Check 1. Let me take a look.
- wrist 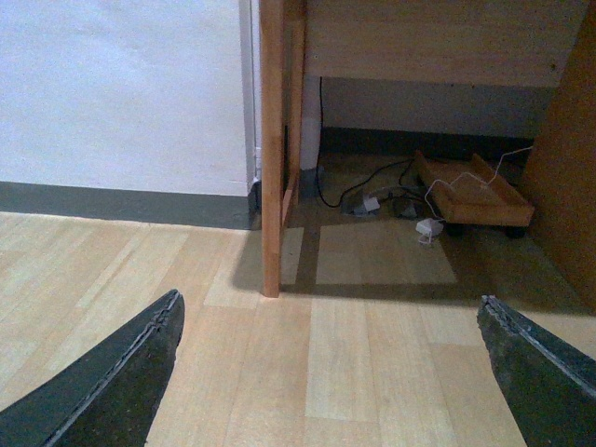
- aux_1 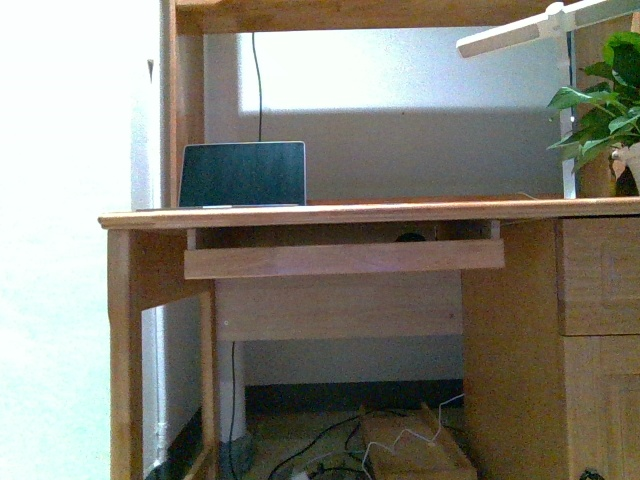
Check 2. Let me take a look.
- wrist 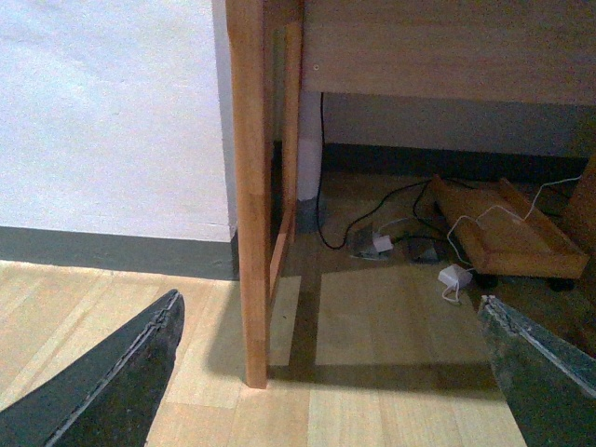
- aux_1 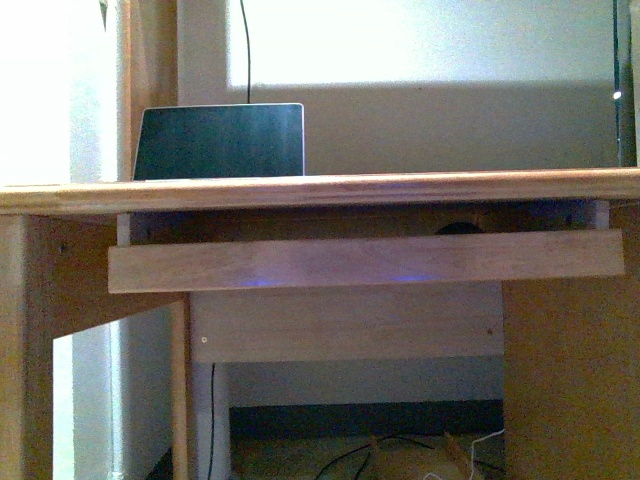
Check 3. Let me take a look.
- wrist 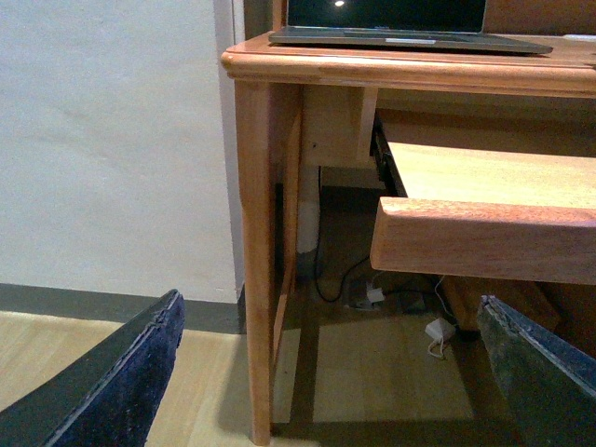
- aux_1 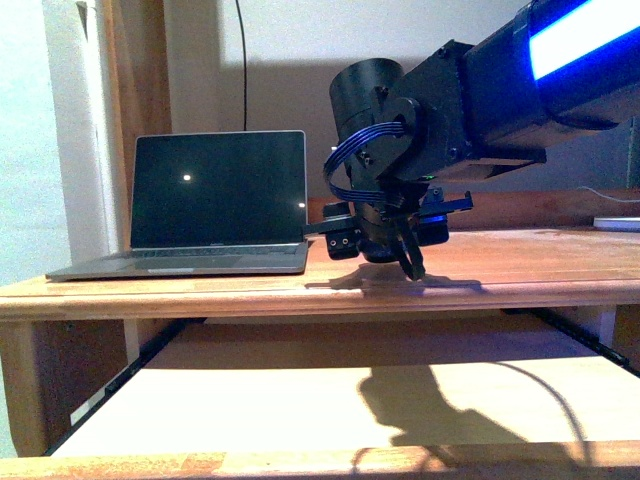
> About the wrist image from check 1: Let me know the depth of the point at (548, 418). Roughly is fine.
About 8 cm from the camera.
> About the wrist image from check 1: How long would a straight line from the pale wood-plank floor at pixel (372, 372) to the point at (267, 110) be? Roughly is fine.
Straight line: 50 cm.
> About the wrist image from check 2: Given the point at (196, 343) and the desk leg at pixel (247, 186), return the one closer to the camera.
The desk leg at pixel (247, 186) is closest.
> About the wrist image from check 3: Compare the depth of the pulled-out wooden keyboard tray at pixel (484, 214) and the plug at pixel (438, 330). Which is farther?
It's the plug.
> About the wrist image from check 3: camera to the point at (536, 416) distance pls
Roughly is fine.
8 cm, roughly.
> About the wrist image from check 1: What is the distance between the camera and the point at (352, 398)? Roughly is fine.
The depth is 63 cm.
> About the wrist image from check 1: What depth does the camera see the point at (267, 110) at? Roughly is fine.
Maybe 64 cm.
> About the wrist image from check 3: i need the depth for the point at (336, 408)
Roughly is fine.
About 82 cm from the camera.
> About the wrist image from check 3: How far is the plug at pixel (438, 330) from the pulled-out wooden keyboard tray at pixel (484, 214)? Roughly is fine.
approx 88 cm
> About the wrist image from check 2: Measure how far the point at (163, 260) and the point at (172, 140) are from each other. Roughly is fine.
About 30 cm, straight-line.
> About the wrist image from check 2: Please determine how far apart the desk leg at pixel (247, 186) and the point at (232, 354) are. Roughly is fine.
It's about 40 cm.
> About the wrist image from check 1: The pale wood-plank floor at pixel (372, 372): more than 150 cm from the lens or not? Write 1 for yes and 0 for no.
0
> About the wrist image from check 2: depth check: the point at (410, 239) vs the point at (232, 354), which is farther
The farther one is the point at (410, 239).
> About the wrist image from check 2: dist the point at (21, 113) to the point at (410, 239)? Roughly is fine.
Roughly 98 cm.
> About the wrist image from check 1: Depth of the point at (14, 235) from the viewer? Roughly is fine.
About 104 cm from the camera.
